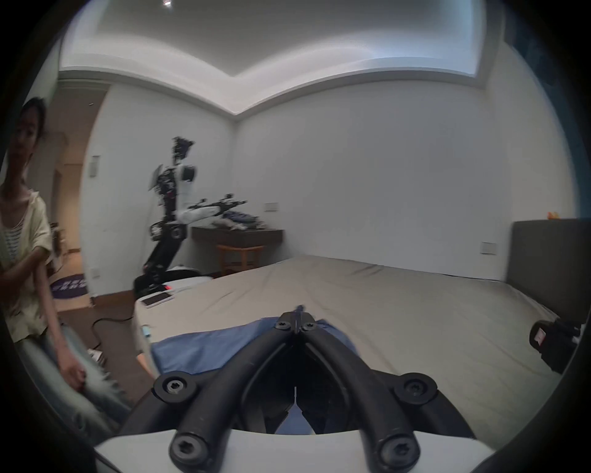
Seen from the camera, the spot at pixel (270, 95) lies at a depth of 174.6 cm.
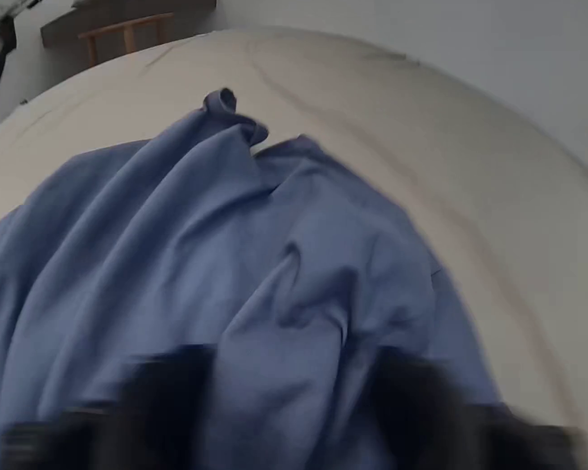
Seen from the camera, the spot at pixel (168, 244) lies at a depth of 14.9 cm.
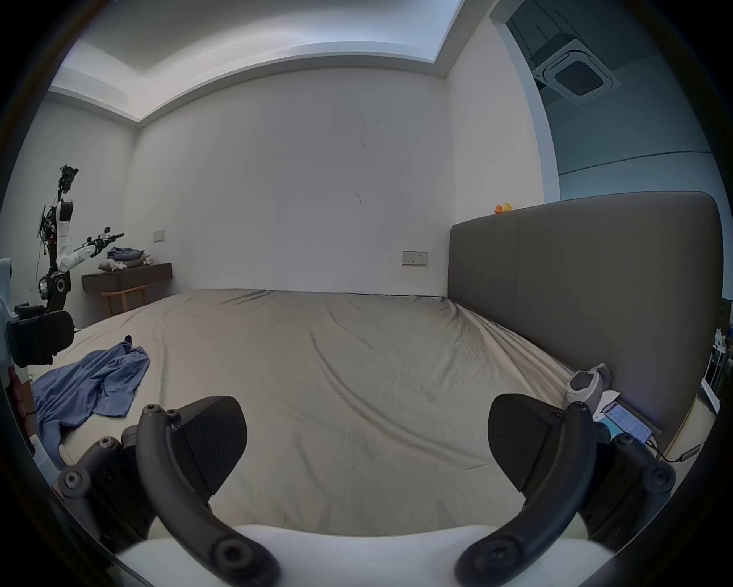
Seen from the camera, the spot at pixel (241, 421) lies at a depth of 7.7 cm.
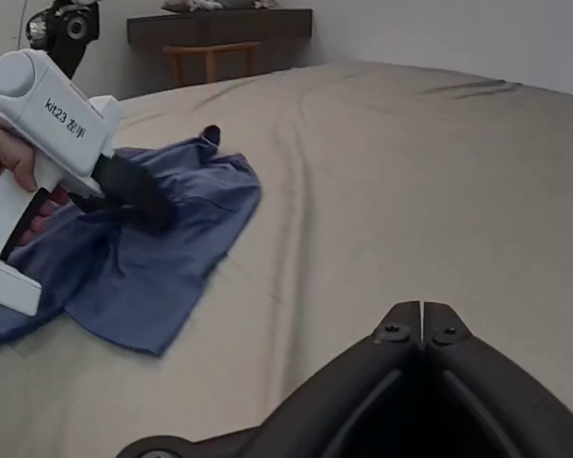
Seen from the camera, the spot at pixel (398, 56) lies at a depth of 136.2 cm.
